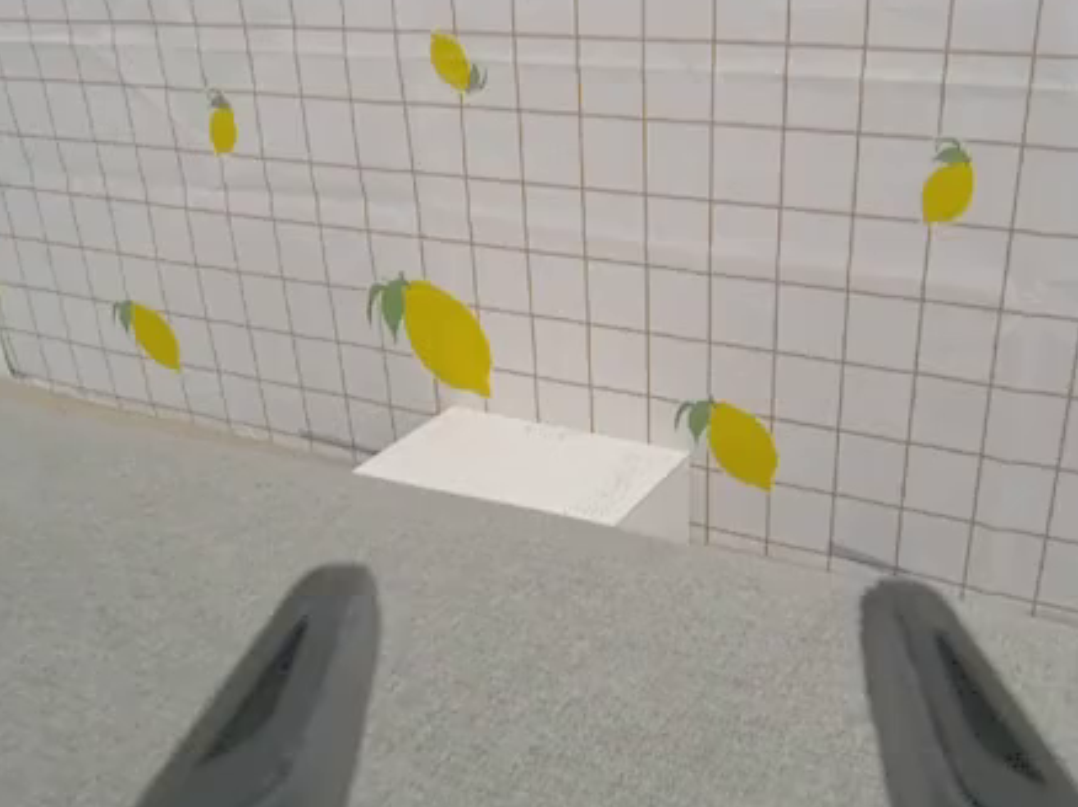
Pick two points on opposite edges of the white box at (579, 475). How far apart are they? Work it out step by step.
Physical size ≈ 23.6 cm
Endpoints: (398, 440), (688, 497)
Apparent size = √((688 - 398)² + (497 - 440)²) = 296 px
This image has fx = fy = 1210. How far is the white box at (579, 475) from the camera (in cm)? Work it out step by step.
Depth = focal length · physical size / apparent size = 1210 · 23.6 / 296 = 96.5 cm
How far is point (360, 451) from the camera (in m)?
1.09
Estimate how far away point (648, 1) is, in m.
0.79
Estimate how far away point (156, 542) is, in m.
0.36
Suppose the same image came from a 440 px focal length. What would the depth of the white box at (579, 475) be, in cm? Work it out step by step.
Depth = focal length · physical size / apparent size = 440 · 23.6 / 296 = 35.1 cm
